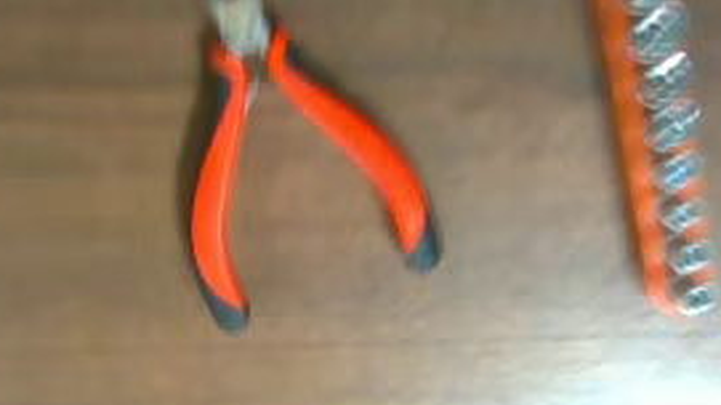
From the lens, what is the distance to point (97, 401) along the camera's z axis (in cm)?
26.8

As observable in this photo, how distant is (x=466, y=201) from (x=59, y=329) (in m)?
0.132

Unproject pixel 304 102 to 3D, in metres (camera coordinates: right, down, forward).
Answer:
(-0.016, -0.028, 0.246)

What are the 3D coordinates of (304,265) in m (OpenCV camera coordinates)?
(-0.018, 0.019, 0.266)

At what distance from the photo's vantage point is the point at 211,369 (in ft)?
0.885

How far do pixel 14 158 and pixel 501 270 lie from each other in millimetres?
152

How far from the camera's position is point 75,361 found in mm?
266

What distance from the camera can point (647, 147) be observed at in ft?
0.838

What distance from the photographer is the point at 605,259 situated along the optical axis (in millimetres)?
273

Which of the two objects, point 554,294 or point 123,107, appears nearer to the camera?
point 123,107

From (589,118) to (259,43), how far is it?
101 mm

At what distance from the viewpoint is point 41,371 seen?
10.45 inches

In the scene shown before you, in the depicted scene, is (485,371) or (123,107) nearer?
(123,107)

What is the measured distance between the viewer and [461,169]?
26.4 cm

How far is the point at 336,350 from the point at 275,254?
0.036 meters

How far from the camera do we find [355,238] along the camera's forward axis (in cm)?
26.6

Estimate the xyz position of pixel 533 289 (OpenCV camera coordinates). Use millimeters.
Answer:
(53, 27, 273)

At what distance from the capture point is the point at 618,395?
282mm

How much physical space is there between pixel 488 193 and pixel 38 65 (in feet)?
0.458

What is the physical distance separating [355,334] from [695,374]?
110mm
